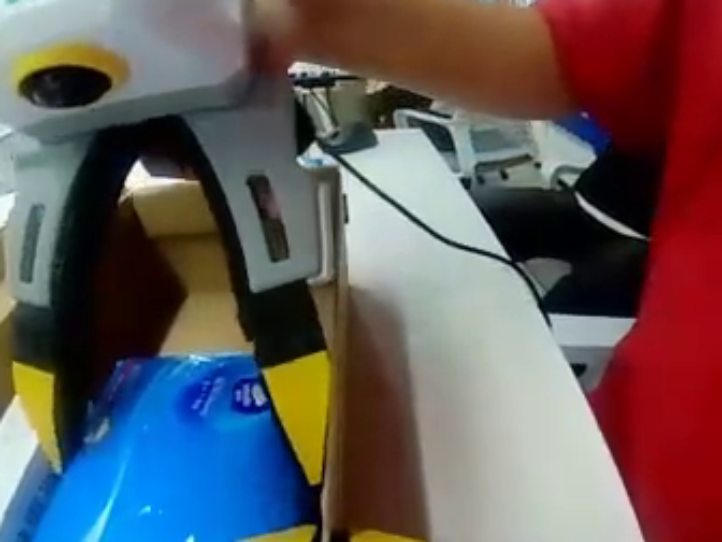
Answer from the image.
Give me the depth of point x=432, y=536. [inches] Answer in JSON.
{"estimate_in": 6.4}
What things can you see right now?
I can see a gripper, a blue plastic pack, a cardboard box, a white table, a black cable and a person in red.
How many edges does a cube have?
Twelve edges
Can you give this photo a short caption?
A gripper with yellow-tipped fingers reaches over a shiny blue pack in a cardboard box.
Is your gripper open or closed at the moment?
It's open.
From where this photo was taken, how far away is point x=166, y=392? [inches] Answer in JSON.
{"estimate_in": 6.2}
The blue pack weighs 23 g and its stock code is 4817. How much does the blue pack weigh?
The blue pack weighs 23 g.
what depth is the blue soft tissue pack at pixel x=149, y=510 at
[inches] Answer in JSON.
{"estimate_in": 4.4}
